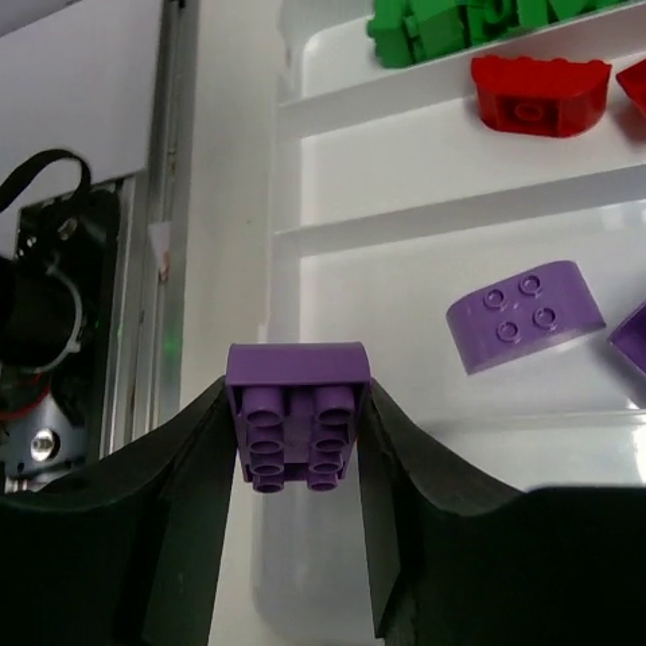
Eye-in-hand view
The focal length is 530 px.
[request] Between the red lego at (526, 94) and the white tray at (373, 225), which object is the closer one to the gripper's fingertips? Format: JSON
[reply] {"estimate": "white tray"}
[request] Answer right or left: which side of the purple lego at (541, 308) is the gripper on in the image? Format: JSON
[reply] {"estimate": "left"}
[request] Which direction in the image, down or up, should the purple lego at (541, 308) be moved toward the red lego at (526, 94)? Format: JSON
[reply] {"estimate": "up"}
